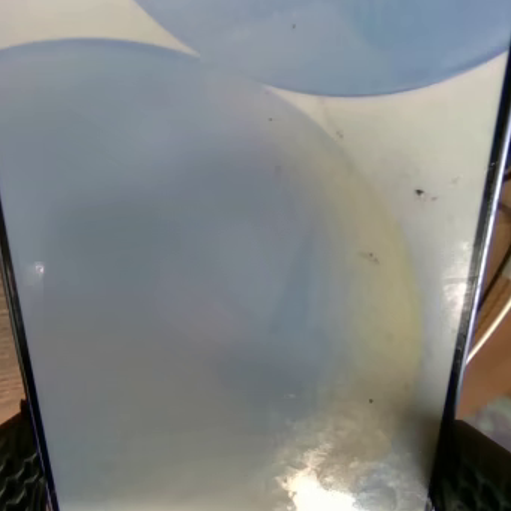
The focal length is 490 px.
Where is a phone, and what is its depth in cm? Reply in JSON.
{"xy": [242, 148], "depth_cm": 6.8}
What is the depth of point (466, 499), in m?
0.08
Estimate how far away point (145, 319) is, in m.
0.08
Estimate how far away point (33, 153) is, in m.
0.07
